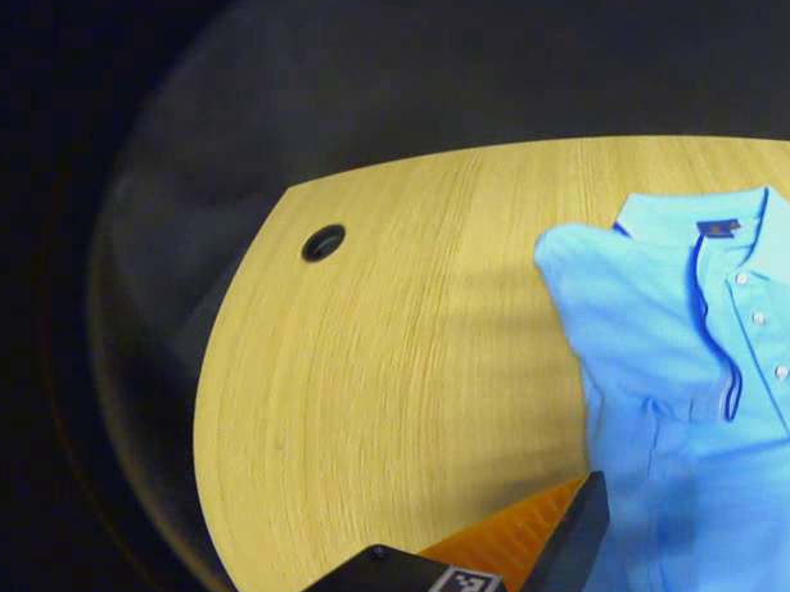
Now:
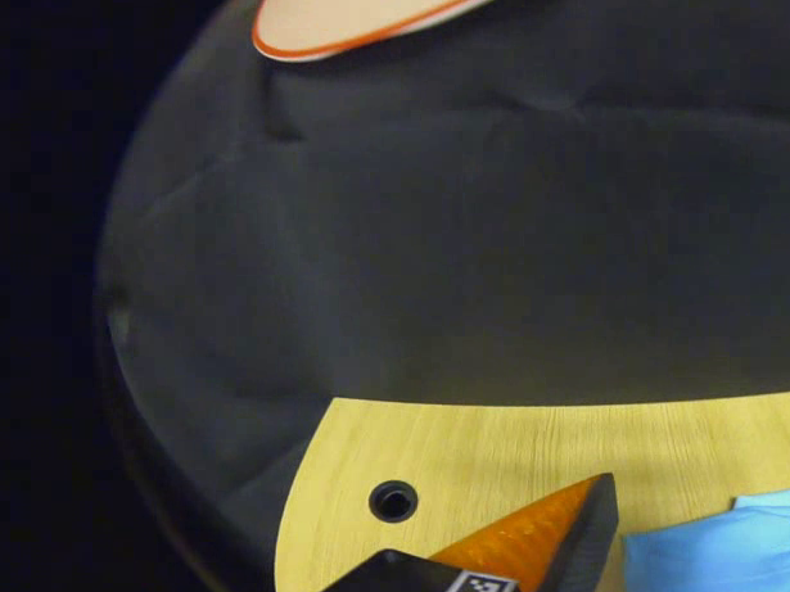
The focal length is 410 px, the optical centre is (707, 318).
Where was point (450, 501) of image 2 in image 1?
[372, 230]
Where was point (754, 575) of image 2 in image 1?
[630, 268]
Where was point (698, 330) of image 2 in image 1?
[600, 62]
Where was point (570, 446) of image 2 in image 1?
[488, 180]
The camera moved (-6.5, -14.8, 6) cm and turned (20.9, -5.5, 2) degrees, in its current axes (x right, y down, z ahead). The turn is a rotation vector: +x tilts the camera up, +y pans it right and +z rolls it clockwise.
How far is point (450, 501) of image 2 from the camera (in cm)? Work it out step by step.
Same point in image 1: (372, 230)
Lens distortion: too large to triangulate
Depth ≈ 27.5 cm
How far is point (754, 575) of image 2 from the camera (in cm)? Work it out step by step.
Same point in image 1: (630, 268)
Lens distortion: too large to triangulate
Depth ≈ 25.2 cm
